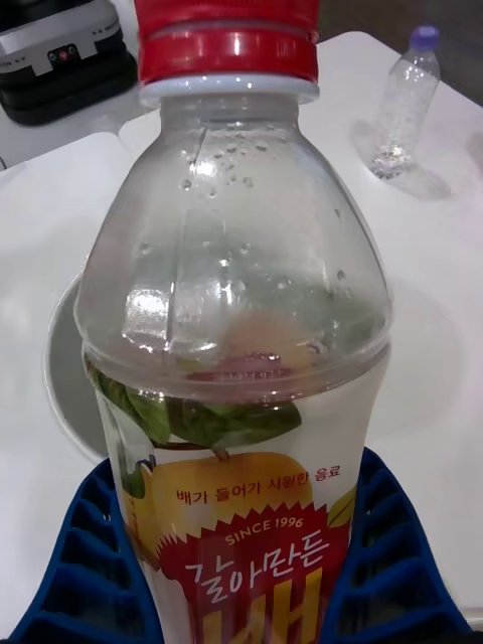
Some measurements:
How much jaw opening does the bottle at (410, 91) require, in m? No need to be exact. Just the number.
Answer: 0.06
